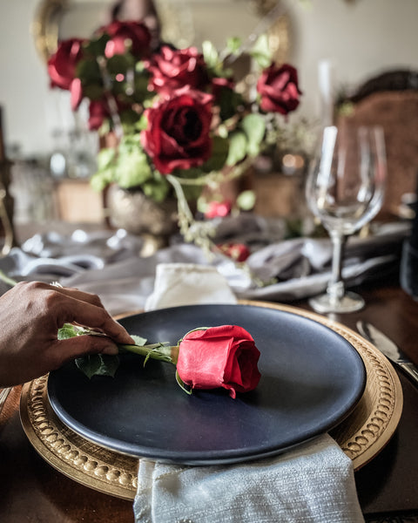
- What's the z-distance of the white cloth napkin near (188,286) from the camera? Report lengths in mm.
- The camera is 790mm from the white cloth napkin near (188,286).
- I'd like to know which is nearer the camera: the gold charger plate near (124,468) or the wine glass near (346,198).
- Should be the gold charger plate.
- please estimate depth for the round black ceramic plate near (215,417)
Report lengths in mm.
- Roughly 556mm from the viewpoint.
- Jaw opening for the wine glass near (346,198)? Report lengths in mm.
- Around 98mm, I'd say.
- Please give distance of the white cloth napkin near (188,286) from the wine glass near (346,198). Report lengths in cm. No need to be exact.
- About 24cm apart.
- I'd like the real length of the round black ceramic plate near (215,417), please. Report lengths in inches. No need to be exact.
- Best guess, 11in.
